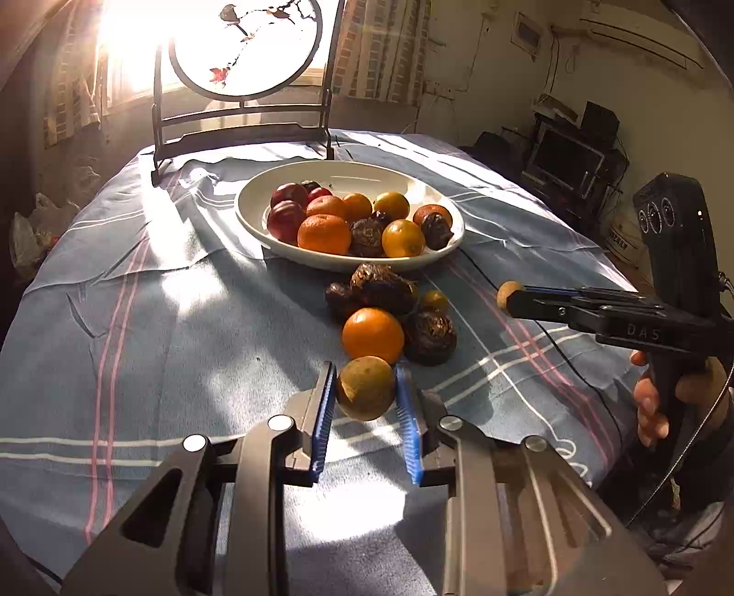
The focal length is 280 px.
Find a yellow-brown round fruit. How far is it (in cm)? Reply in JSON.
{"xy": [365, 394], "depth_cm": 10.8}
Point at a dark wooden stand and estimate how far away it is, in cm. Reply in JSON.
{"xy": [245, 134], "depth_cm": 45.3}
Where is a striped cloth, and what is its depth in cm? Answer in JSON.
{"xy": [138, 321], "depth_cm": 17.2}
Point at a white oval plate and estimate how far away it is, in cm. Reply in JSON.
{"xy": [363, 177], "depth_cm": 38.9}
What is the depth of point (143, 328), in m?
0.170
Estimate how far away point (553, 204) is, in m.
0.943
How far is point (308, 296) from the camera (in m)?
0.219
